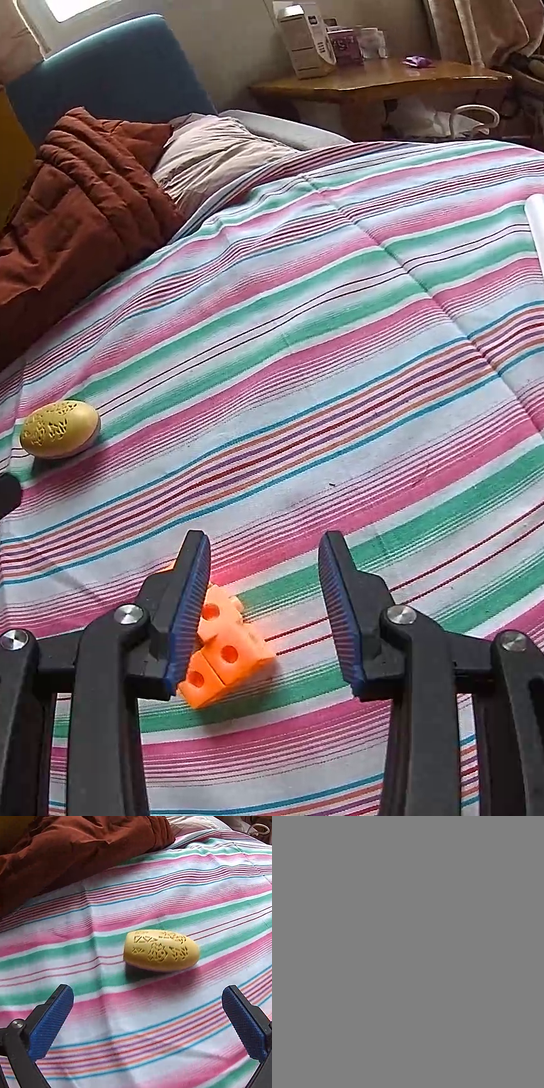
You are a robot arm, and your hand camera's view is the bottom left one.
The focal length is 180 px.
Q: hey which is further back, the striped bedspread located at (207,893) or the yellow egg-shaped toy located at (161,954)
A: the striped bedspread
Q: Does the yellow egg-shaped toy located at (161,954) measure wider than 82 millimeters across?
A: nope
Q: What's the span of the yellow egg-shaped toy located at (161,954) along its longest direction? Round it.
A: 7 centimeters
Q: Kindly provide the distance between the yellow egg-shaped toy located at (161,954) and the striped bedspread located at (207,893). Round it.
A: 14 centimeters
